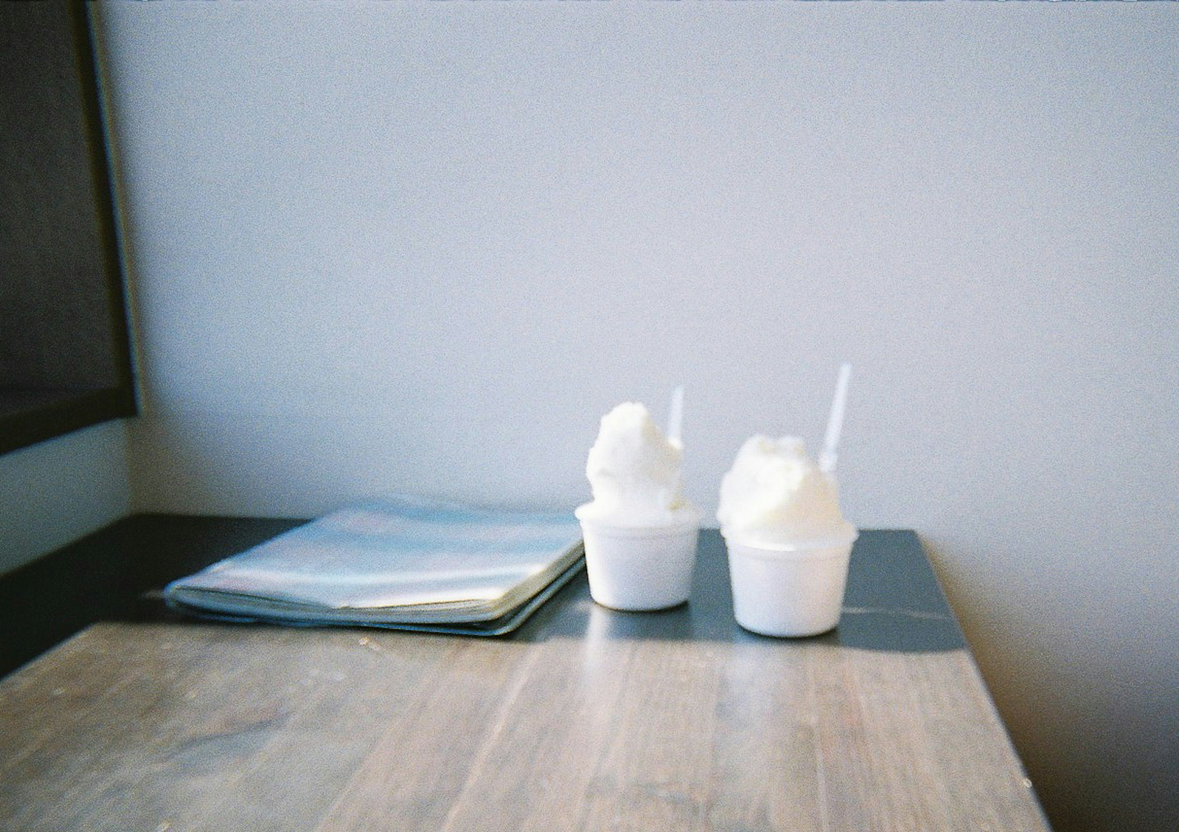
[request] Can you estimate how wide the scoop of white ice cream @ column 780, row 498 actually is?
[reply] I'd put it at 0.062 m.
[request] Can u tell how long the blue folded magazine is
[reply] 0.255 m, roughly.
